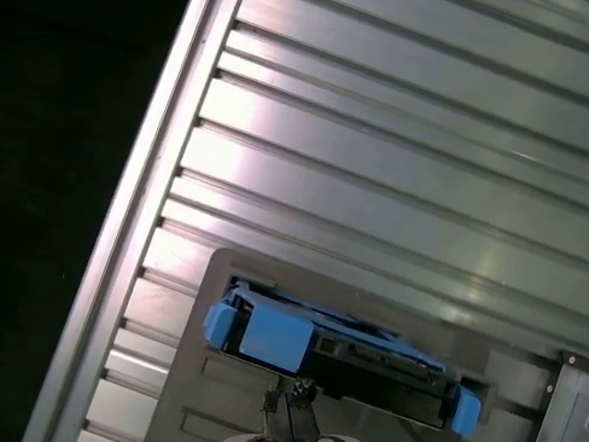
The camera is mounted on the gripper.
**Question:** Give me the range from the camera to the disk at (338, 344).
**Answer:** 8.0 inches

**Question:** Give me the range from the camera to the spot at pixel (57, 423).
**Answer:** 13.2 inches

**Question:** Give me the range from the camera to the spot at pixel (427, 102).
**Answer:** 14.5 inches

**Question:** Give me the range from the camera to the spot at pixel (291, 430).
**Answer:** 5.4 inches

**Question:** Give me the range from the camera to the spot at pixel (477, 185).
**Answer:** 14.6 inches

**Question:** Give me the range from the camera to the spot at pixel (587, 5).
**Answer:** 15.0 inches

**Question:** What's the depth of the spot at pixel (134, 54) in this frame?
**Answer:** 44.8 inches

**Question:** Tell me how far into the scene the spot at pixel (249, 203) sits, measured from the camera.
**Answer:** 14.0 inches

